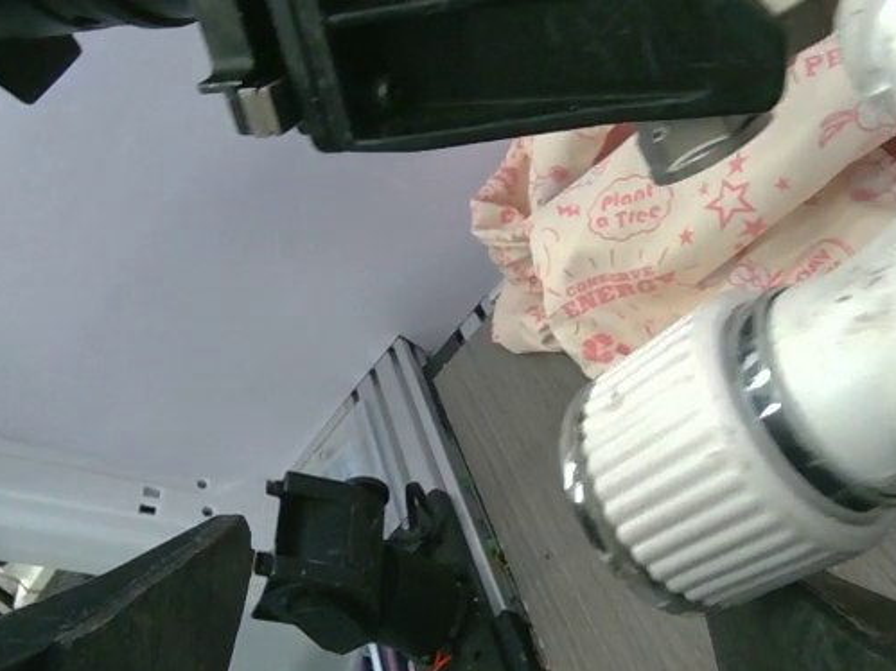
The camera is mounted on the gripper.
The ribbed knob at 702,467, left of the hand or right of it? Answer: right
